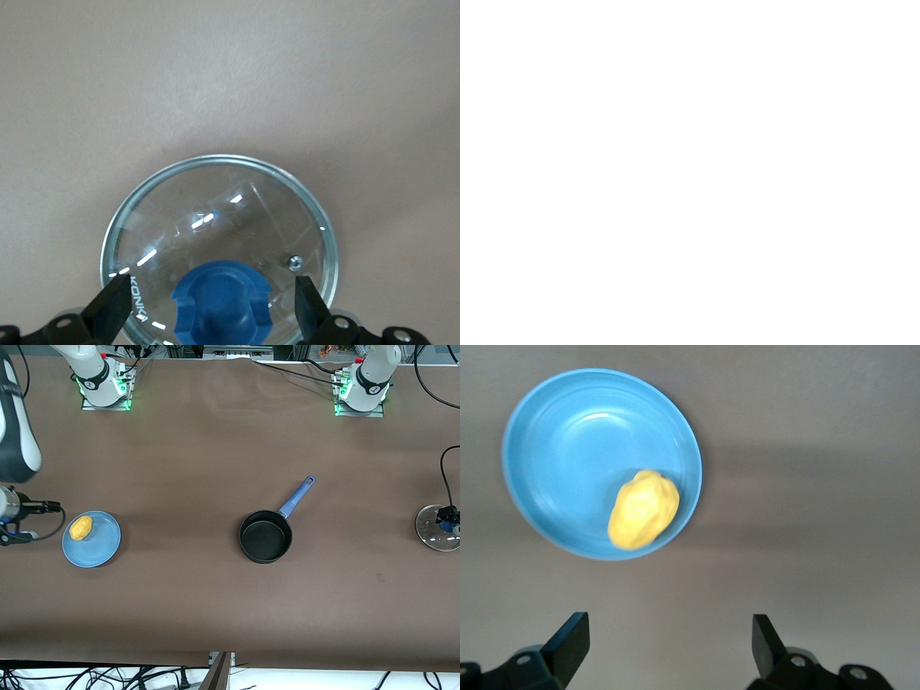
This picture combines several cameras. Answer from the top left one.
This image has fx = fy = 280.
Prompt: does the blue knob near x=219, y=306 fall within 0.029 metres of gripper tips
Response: Yes.

